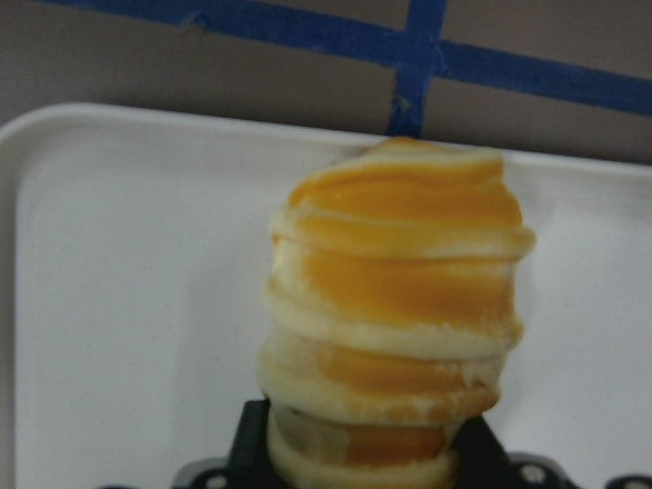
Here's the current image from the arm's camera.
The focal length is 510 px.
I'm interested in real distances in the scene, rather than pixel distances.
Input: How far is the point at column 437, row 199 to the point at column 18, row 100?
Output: About 11.3 centimeters.
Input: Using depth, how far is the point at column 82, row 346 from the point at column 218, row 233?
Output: About 5.2 centimeters.
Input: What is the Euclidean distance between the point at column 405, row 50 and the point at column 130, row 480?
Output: About 15.2 centimeters.
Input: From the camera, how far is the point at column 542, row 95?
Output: About 14.6 centimeters.
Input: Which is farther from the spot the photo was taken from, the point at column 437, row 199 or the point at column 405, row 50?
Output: The point at column 405, row 50.
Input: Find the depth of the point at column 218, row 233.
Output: About 14.6 centimeters.
